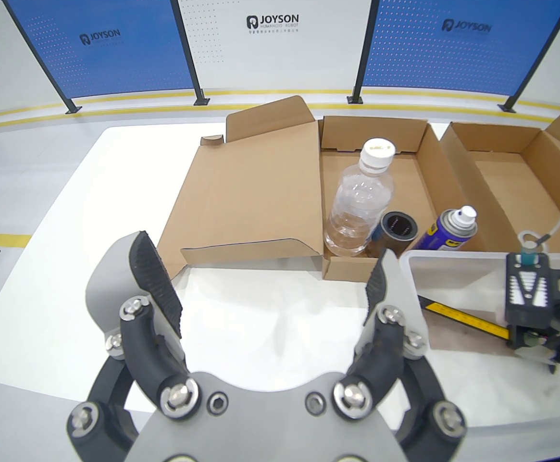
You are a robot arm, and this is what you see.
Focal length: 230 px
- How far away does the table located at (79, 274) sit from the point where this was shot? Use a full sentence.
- The camera sees the table located at (79, 274) at a depth of 0.359 meters.
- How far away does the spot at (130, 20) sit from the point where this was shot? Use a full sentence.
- The camera sees the spot at (130, 20) at a depth of 1.758 meters.
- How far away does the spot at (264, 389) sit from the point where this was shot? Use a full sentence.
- The camera sees the spot at (264, 389) at a depth of 0.268 meters.
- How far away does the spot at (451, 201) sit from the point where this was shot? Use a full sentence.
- The camera sees the spot at (451, 201) at a depth of 0.375 meters.
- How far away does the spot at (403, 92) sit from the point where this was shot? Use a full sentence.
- The camera sees the spot at (403, 92) at a depth of 2.152 meters.
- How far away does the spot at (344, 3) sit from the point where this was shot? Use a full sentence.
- The camera sees the spot at (344, 3) at a depth of 1.645 meters.
